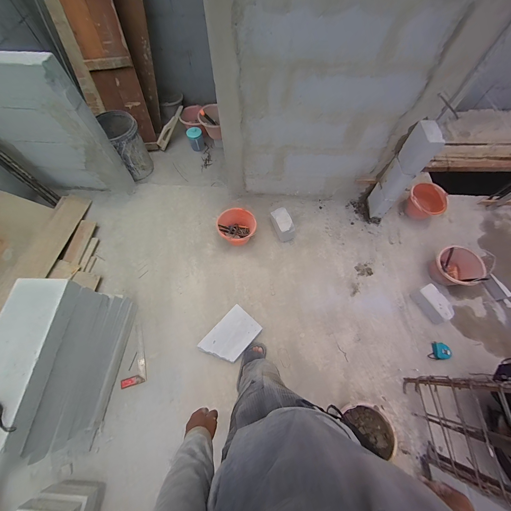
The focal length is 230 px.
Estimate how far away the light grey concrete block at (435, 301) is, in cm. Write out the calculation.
Endpoints: (420, 288), (448, 321)
True span: about 24.2 cm
Apparent span = sqrt((448 - 420)^2 + (321 - 288)^2) = 43 px
Depth = focal length * true span / apparent span = 230 * 24.2 / 43 = 129.4 cm
